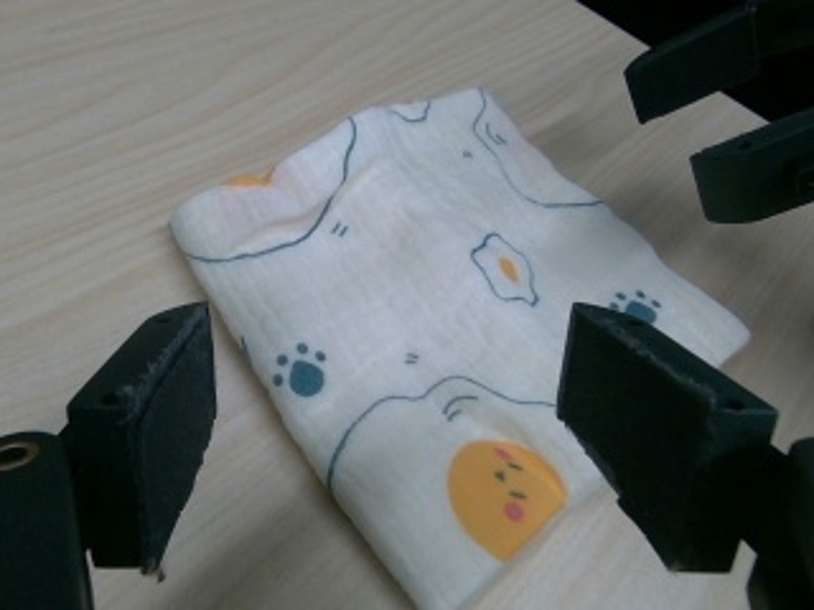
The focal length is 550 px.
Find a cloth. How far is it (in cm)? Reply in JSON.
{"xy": [398, 260], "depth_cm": 18.5}
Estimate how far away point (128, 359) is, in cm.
7.8
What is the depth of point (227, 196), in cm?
17.9
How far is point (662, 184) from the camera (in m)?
0.269
